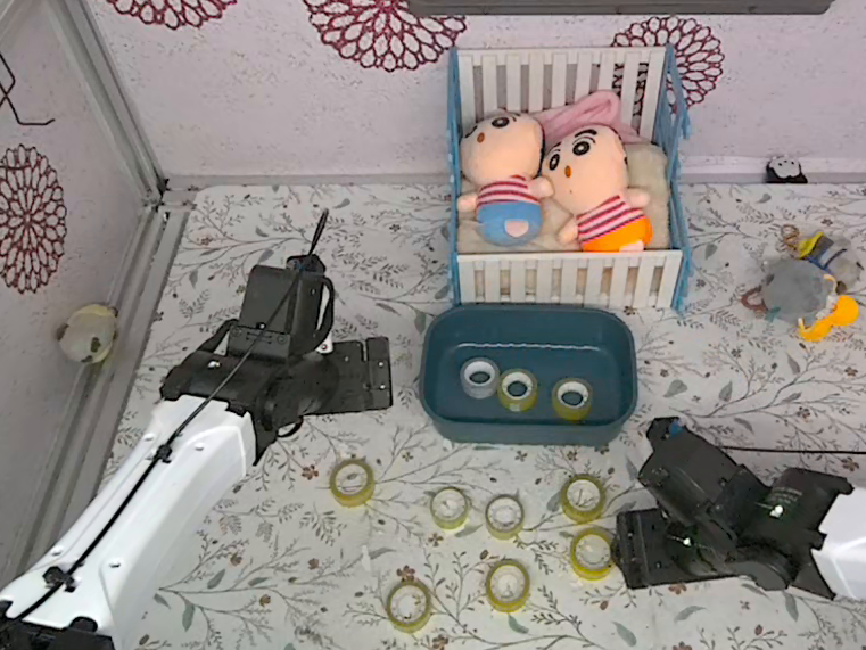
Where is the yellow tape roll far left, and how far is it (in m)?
(352, 482), 0.945 m
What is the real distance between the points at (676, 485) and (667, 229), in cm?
48.8
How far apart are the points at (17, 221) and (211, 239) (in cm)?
25.5
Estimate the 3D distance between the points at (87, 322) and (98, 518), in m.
0.64
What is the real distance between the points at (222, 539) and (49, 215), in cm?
45.2
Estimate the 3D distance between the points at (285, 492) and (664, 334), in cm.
49.5
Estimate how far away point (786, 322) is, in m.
1.07
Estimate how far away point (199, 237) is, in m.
1.18
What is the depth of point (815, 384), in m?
1.03
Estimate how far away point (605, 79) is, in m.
1.13
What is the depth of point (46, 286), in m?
1.02
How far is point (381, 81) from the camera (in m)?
1.15
